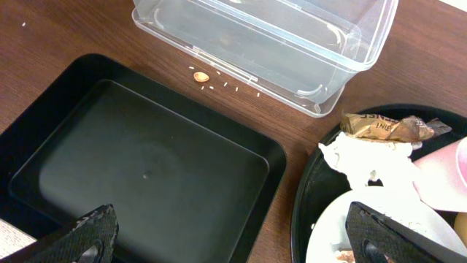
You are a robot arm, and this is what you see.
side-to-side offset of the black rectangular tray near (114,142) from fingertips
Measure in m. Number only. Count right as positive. -0.143
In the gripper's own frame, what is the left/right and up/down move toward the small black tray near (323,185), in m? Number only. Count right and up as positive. [0.107, -0.109]
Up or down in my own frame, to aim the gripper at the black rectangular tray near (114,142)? down
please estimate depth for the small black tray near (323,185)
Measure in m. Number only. 0.283
